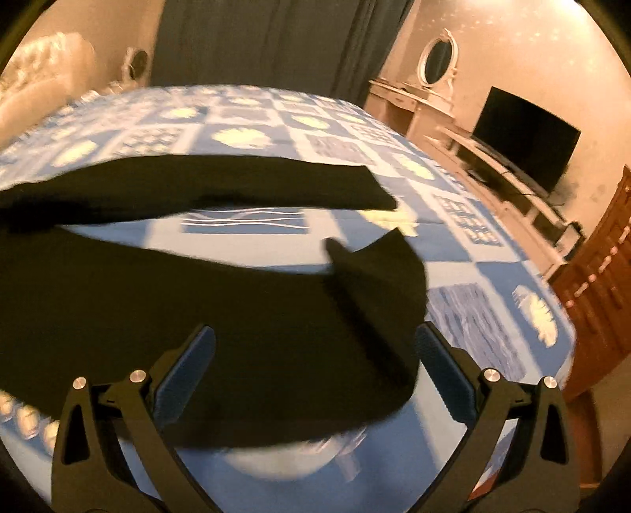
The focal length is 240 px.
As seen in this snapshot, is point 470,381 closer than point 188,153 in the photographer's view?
Yes

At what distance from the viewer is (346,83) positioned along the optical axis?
248.2cm

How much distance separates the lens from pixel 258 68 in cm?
212.2

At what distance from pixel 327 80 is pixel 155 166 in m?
2.941

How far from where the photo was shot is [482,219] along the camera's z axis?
0.519 metres

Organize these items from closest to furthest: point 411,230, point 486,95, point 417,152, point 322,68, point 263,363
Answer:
point 263,363 → point 411,230 → point 417,152 → point 486,95 → point 322,68

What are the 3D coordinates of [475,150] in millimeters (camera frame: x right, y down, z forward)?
(1159, -755, 1339)

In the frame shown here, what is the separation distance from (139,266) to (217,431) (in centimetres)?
16.6

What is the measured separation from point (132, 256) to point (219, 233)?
0.105 metres

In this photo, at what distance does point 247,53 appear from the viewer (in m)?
1.947

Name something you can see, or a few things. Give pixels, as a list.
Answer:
- television (524, 138)

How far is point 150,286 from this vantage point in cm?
18.2

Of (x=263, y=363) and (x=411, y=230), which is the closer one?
(x=263, y=363)

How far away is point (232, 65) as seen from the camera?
2011mm

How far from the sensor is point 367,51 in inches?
85.70

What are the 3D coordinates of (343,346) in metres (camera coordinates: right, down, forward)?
(0.025, 0.076, 0.193)

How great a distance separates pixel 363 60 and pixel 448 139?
1655mm

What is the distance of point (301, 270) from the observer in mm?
254
